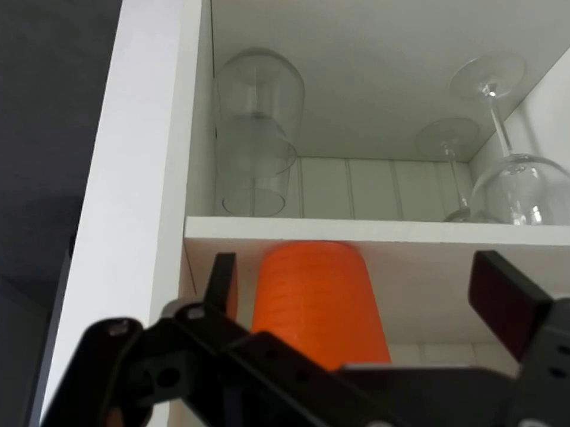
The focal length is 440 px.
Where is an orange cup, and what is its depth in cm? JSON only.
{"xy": [320, 303], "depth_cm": 19.6}
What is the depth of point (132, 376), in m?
0.101
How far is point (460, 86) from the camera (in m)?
0.464
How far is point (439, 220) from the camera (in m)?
0.553
